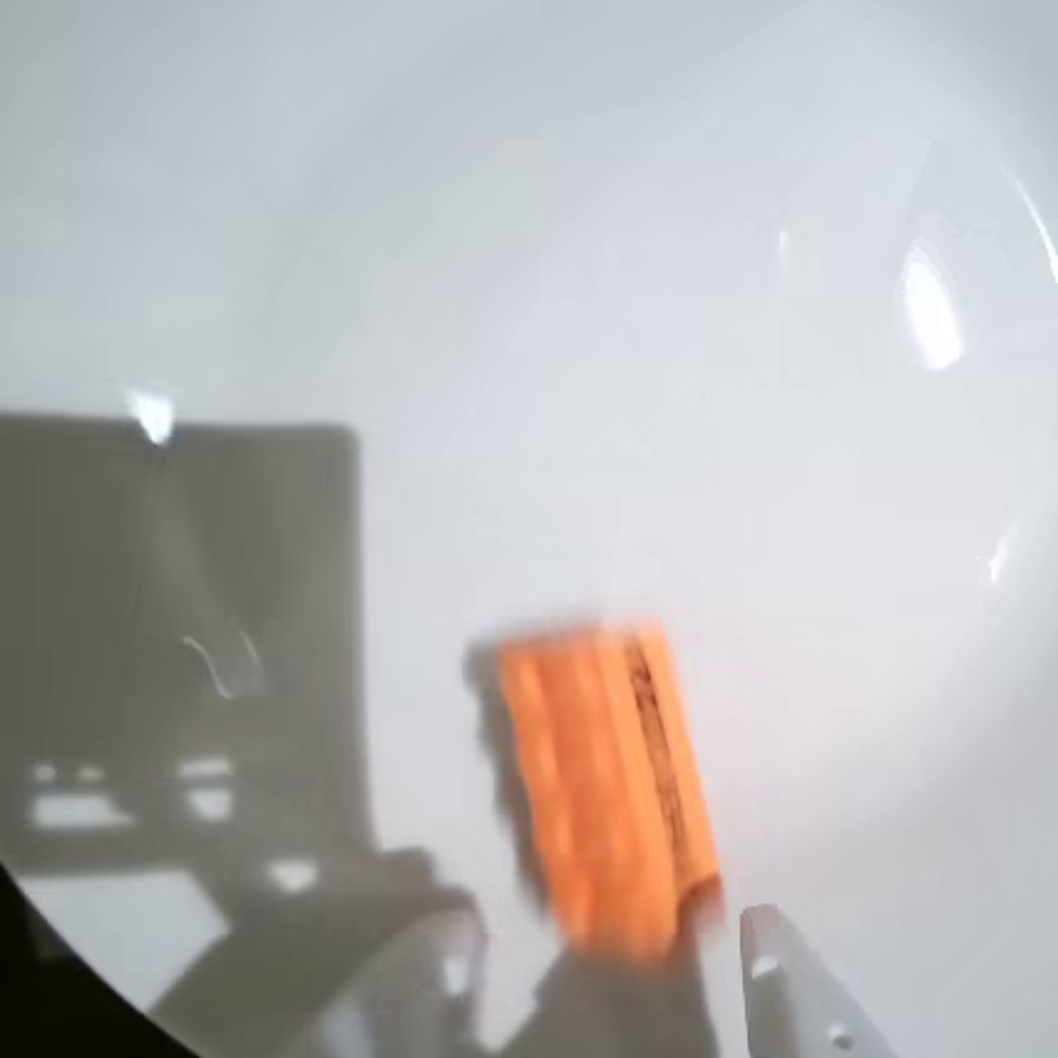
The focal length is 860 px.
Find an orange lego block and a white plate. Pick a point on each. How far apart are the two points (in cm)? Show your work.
Orange lego block: pixel (607, 778), depth: about 10.8 cm
White plate: pixel (1024, 475), depth: about 12.0 cm
Offset in the image plane: about 7.0 cm
Depth offset = 12.0 - 10.8 = 1.2 cm
Straight-line distance = sqrt(offset in the image plane^2 + depth offset^2) = sqrt(7.0^2 + 1.2^2) = 7.1 cm
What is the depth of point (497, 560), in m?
0.12
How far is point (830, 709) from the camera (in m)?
0.12
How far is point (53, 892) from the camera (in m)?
0.10
